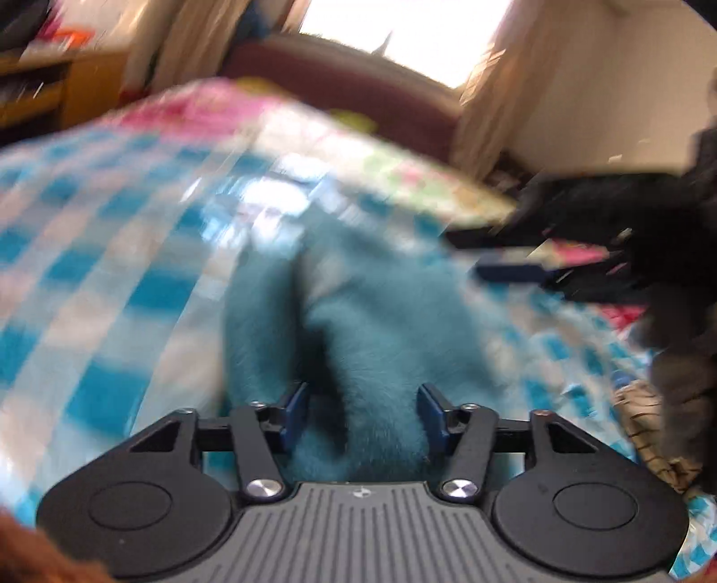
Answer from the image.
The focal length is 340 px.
**Question:** I'd like to know which is nearer the camera: point <392, 139> or point <235, 227>. Reply in plain English.
**Answer:** Point <235, 227> is nearer.

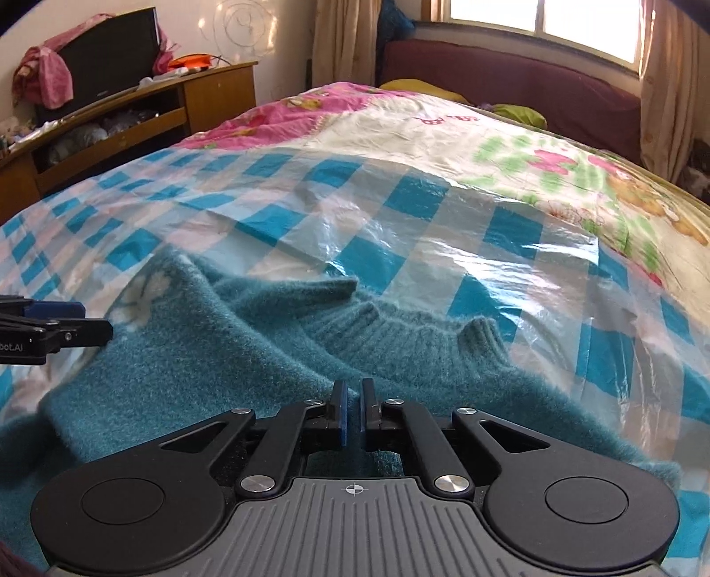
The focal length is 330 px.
**Question:** I'd like to know which is nearer the camera: point <599, 396> or point <609, 111>. Reply in plain English.
**Answer:** Point <599, 396> is nearer.

